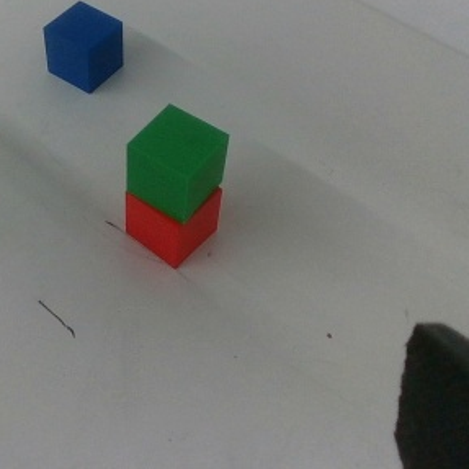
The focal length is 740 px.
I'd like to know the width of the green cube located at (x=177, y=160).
64 millimeters.
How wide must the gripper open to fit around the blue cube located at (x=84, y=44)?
79 millimeters.
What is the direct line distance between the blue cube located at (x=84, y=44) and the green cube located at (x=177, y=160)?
193 millimeters.
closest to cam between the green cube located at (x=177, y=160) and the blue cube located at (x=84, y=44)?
The green cube.
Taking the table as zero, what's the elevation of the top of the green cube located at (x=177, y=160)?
103 millimeters.
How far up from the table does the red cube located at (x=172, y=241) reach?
45 millimeters.
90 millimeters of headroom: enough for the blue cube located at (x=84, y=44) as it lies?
Yes.
